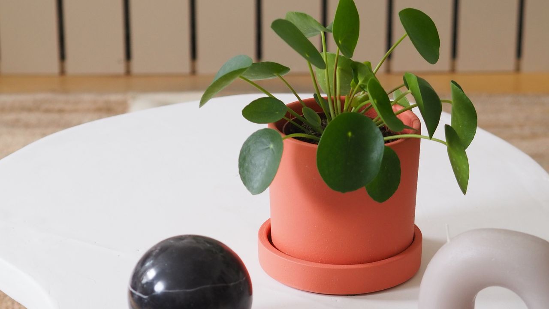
est. length of the terracotta drip tray	130 millimetres
distance from the orange ceramic pot located at (342,214) to the terracotta drip tray located at (338,272)	50 millimetres
the orange ceramic pot located at (342,214) grasp width	119 millimetres
the pot rim longest dimension	130 millimetres
